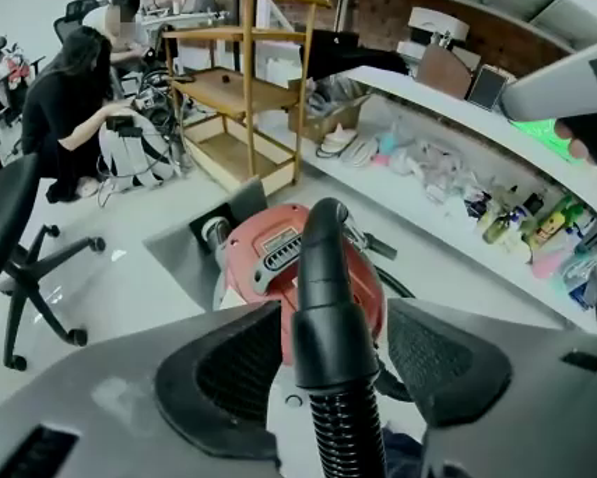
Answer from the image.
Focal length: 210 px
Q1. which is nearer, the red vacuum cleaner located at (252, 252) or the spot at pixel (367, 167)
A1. The red vacuum cleaner located at (252, 252)

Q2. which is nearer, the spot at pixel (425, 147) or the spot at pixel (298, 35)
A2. The spot at pixel (298, 35)

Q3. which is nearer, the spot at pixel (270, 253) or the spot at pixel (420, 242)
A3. The spot at pixel (270, 253)

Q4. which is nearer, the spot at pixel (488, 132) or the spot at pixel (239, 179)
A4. The spot at pixel (488, 132)

